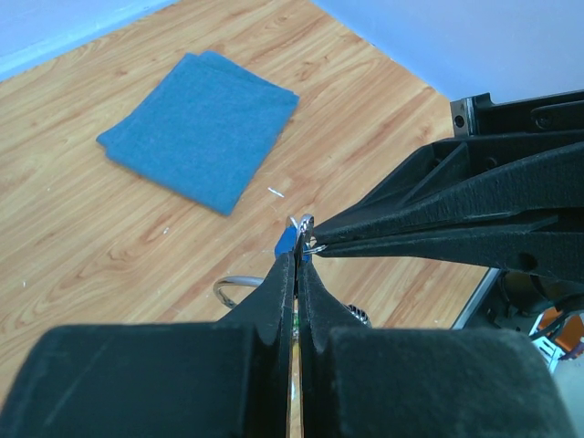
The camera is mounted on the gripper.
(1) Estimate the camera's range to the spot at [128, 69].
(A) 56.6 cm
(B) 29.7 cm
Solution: (A)
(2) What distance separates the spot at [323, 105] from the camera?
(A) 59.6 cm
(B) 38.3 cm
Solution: (A)
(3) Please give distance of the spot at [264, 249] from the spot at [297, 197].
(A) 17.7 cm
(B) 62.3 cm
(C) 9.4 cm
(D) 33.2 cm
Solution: (C)
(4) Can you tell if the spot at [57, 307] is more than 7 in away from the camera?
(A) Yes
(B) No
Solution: (A)
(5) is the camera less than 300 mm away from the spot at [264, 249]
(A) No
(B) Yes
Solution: (A)
